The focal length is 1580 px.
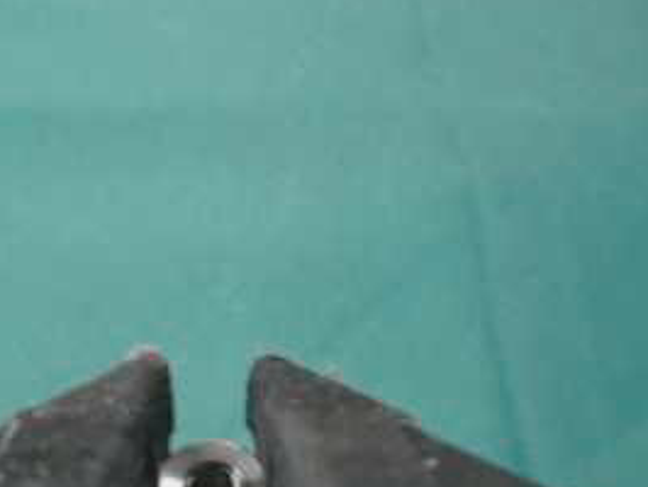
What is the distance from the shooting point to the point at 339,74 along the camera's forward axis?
0.378 metres

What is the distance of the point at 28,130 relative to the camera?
0.352 meters

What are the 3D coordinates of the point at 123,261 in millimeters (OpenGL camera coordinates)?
(-42, -4, -333)

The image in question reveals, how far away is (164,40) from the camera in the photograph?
0.376 metres

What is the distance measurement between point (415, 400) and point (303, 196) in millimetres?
57

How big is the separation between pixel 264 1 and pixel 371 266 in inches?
3.27

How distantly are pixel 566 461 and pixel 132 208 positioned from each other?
0.106 meters

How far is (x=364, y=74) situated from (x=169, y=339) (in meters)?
0.092

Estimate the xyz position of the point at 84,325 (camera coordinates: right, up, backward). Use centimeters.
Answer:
(-4.9, -1.7, -32.1)

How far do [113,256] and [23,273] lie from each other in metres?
0.020

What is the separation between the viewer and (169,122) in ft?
1.181

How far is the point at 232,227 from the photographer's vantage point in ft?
1.128

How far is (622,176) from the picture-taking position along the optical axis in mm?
373

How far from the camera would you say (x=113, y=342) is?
1.048 ft

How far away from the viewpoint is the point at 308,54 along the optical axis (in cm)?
38.1

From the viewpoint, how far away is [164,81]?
368 mm

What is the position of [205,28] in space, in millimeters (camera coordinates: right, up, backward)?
(-28, 51, -381)
